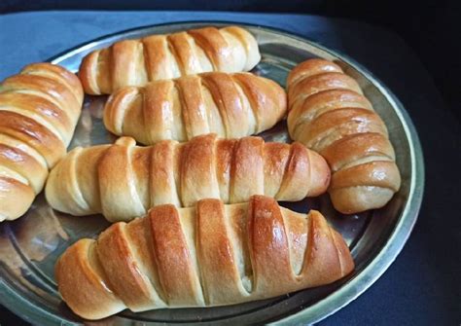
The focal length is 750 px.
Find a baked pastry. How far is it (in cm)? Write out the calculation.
Position in the image: (201, 257)
Edges: (55, 274), (344, 242)
Size in the image = √((344 - 55)² + (274 - 242)²) = 291 px
Real size ≈ 13.5 cm
Depth = focal length · real size / size in the image = 750 · 13.5 / 291 = 34.8 cm
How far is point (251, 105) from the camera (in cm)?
43.2
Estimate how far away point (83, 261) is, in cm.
35.3
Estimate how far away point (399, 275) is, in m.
0.383
